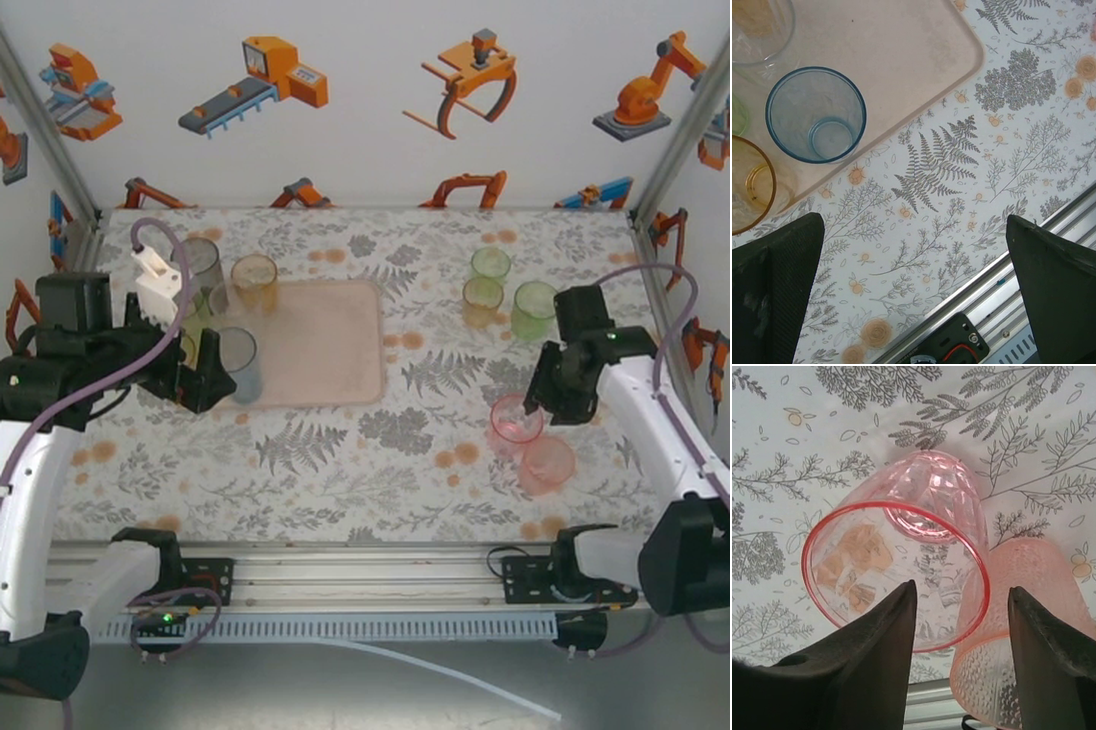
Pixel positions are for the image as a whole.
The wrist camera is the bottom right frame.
- So is the paler salmon-pink tumbler @ (1045, 577) closer to the fingertips, or the translucent pink plastic tumbler @ (892, 541)?
- The paler salmon-pink tumbler.
